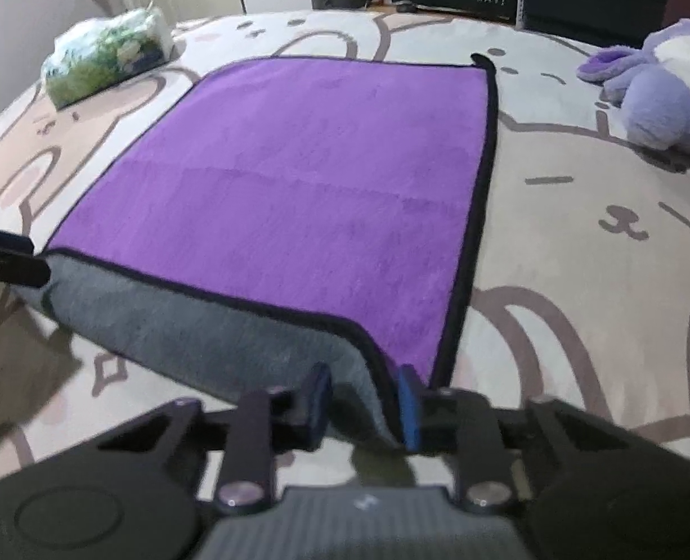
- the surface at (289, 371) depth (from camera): 0.175 m
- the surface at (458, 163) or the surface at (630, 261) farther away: The surface at (458, 163)
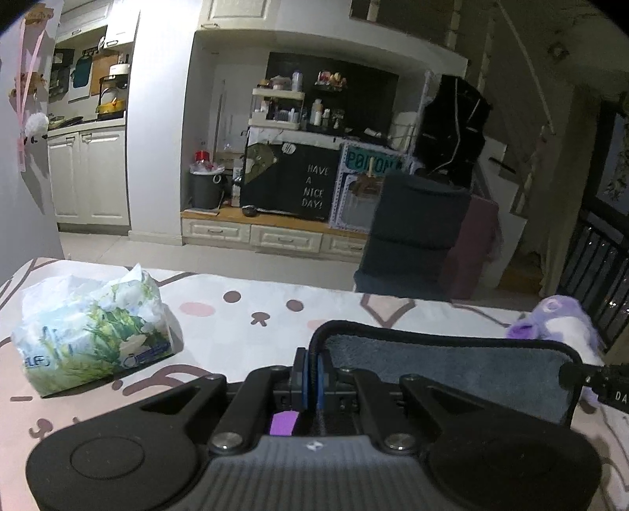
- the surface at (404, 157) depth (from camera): 1.695 m
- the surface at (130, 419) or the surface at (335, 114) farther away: The surface at (335, 114)
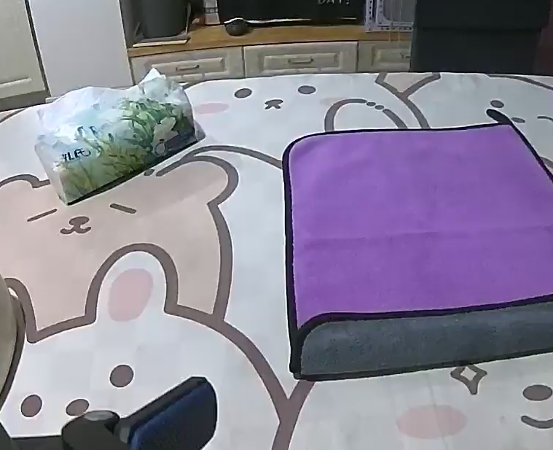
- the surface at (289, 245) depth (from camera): 0.498 m
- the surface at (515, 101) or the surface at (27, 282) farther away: The surface at (515, 101)
